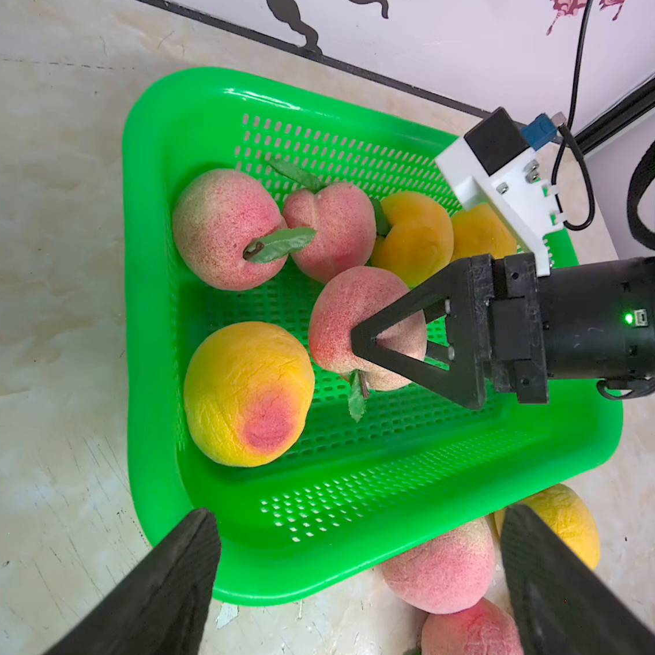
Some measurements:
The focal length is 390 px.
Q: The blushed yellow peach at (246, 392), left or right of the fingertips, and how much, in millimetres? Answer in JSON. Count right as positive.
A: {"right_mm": -54}
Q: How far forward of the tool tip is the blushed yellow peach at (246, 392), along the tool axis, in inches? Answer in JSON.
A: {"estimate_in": 3.7}
